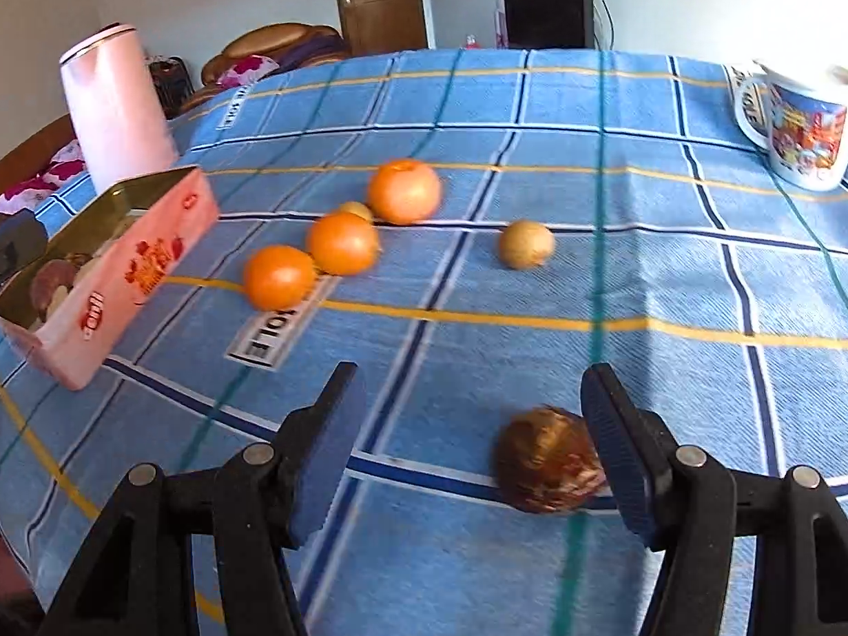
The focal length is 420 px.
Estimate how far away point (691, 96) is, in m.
0.350
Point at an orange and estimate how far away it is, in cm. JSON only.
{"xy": [280, 275], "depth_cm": 19.8}
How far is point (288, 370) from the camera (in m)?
0.176
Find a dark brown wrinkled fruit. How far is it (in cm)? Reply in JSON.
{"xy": [548, 468], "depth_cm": 11.3}
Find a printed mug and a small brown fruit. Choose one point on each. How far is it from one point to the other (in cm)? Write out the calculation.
Printed mug: pixel (804, 116), depth ≈ 23.4 cm
Small brown fruit: pixel (525, 244), depth ≈ 21.0 cm
Offset across the image ≈ 24.8 cm
Depth offset = 23.4 − 21.0 = 2.4 cm
Total distance = √(offset across the image² + depth offset²) = √(24.8² + 2.4²) = 24.9 cm
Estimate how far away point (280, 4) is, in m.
3.294
